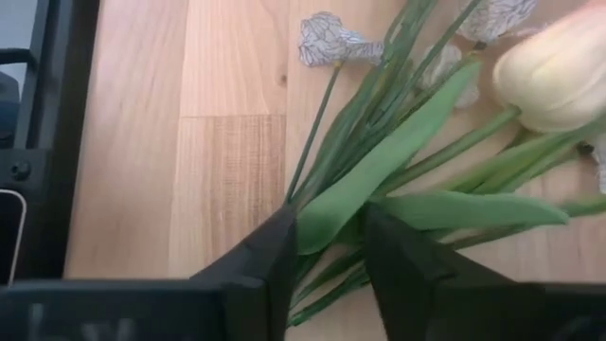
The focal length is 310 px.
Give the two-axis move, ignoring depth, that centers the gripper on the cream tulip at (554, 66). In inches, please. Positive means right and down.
[2.3, -2.1]
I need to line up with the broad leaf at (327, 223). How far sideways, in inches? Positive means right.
-0.1
